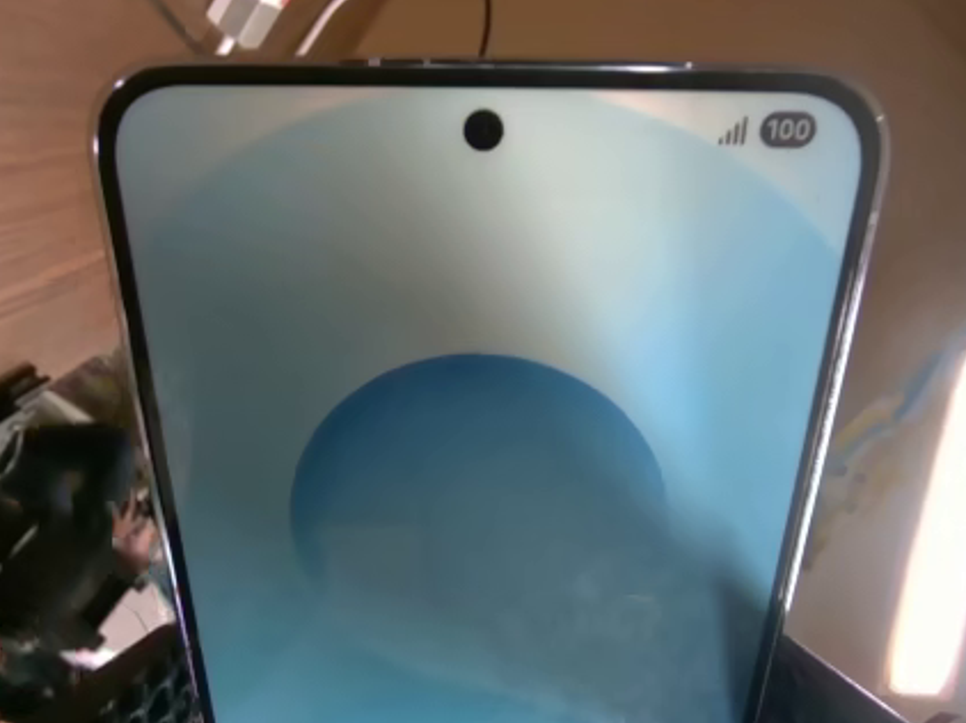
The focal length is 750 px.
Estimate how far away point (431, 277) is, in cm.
7.2
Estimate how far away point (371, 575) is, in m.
0.086
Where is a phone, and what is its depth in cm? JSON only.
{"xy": [491, 273], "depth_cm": 7.2}
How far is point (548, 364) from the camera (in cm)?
7.6
